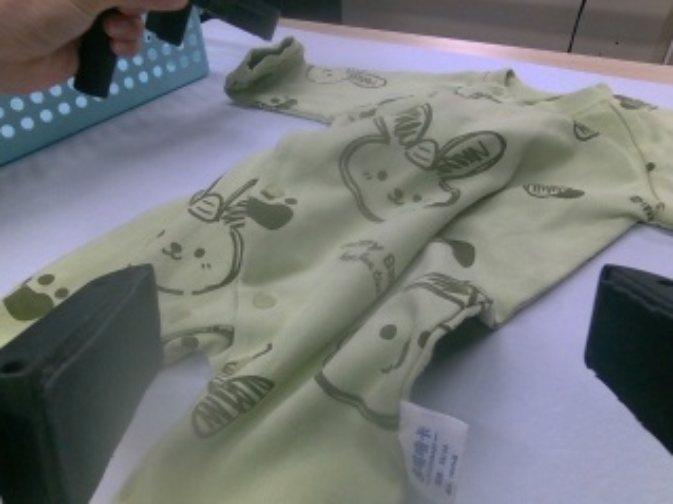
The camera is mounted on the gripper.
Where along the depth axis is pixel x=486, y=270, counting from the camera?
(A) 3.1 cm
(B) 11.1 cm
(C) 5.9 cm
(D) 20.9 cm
D
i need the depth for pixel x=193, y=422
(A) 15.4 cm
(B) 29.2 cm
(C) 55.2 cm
A
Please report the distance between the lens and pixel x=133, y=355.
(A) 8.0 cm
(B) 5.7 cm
A
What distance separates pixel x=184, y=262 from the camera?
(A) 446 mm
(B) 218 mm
B
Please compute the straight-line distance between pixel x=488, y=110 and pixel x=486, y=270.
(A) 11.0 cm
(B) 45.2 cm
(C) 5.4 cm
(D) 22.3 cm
A
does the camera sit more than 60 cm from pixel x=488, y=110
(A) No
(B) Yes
A
